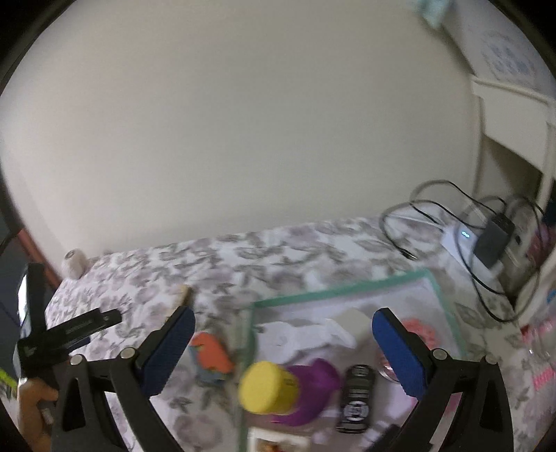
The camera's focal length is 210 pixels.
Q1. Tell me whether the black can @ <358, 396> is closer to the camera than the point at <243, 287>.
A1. yep

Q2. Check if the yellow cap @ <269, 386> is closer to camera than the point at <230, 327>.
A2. yep

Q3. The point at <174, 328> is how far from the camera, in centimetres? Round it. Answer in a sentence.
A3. The point at <174, 328> sits 8 centimetres from the camera.

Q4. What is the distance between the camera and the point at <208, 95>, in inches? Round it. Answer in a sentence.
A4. In this image, the depth of the point at <208, 95> is roughly 12 inches.

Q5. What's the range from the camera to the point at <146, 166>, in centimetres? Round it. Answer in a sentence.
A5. The distance from the camera to the point at <146, 166> is 39 centimetres.

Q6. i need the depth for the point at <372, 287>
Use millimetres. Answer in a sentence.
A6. The depth of the point at <372, 287> is 236 millimetres.

